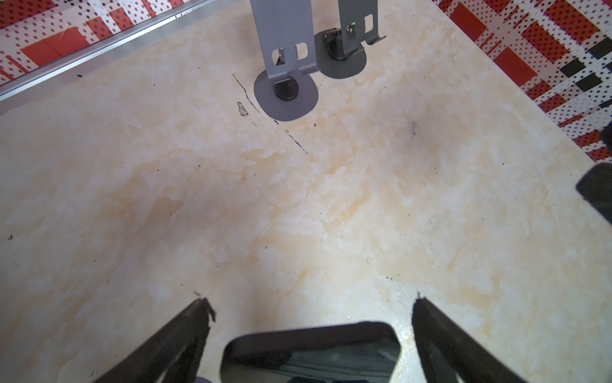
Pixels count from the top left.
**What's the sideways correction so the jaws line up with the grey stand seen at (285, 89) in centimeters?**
2.8 centimeters left

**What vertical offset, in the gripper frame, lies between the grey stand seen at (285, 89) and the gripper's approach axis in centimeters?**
7.0 centimeters up

